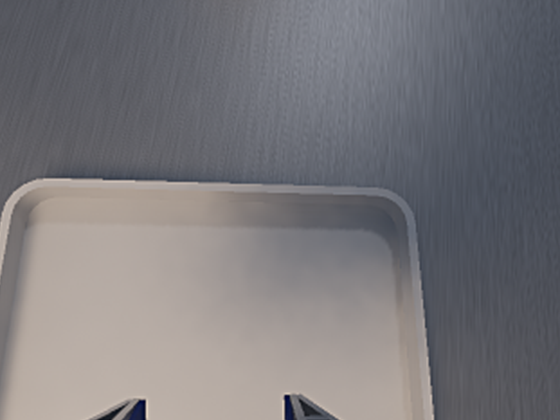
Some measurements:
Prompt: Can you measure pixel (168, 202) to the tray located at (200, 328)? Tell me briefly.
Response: The distance separating pixel (168, 202) and the tray located at (200, 328) is roughly 5.9 centimetres.

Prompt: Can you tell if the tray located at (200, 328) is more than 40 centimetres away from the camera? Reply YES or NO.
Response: NO

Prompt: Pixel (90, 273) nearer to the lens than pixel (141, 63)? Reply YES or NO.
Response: YES

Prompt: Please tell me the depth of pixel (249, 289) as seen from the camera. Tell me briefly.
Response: The range from the camera to pixel (249, 289) is 18.2 centimetres.

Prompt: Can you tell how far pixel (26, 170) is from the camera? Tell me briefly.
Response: Pixel (26, 170) is at a depth of 19.5 centimetres.

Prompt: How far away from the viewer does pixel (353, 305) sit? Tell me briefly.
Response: Pixel (353, 305) has a depth from the camera of 18.4 centimetres.

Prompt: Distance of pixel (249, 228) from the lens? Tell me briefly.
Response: The estimated depth of pixel (249, 228) from the camera is 19.2 centimetres.

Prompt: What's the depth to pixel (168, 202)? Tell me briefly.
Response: Pixel (168, 202) lies at roughly 19.2 centimetres from the camera.

